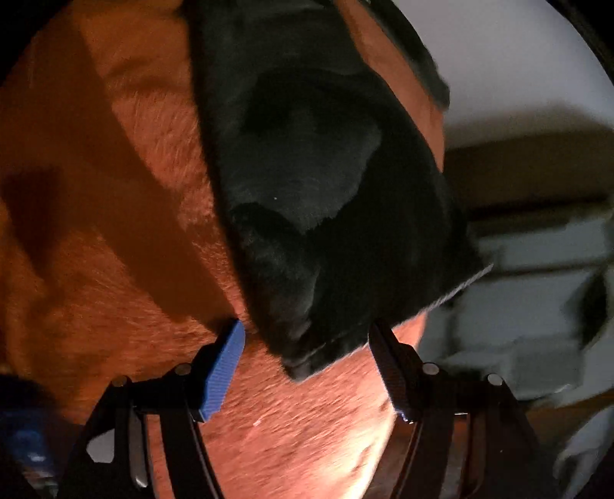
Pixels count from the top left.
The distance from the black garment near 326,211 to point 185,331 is 12 centimetres.
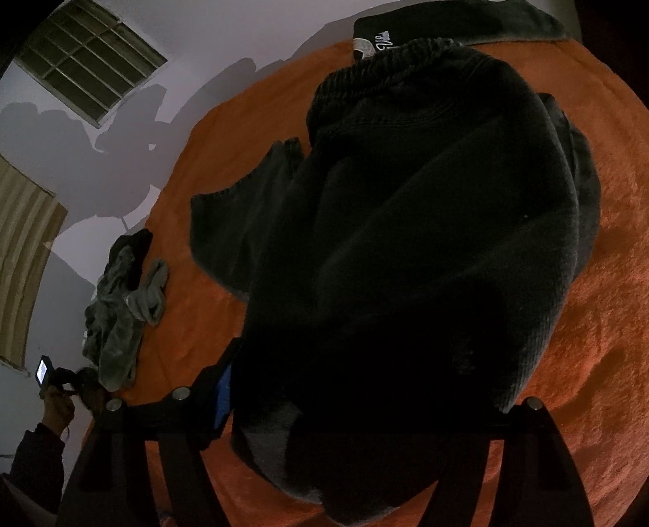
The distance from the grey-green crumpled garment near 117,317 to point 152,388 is 23 centimetres.
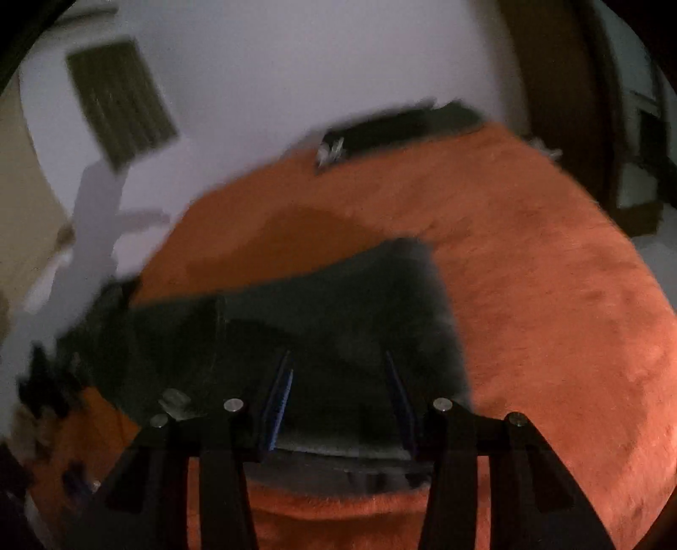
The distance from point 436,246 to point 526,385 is 21 centimetres.
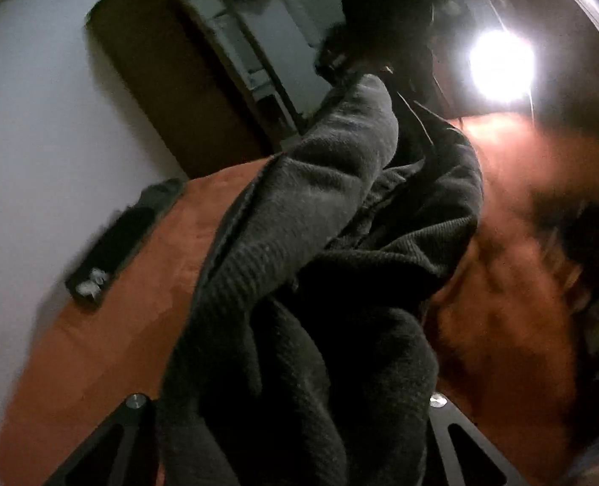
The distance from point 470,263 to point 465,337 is 11 centimetres.
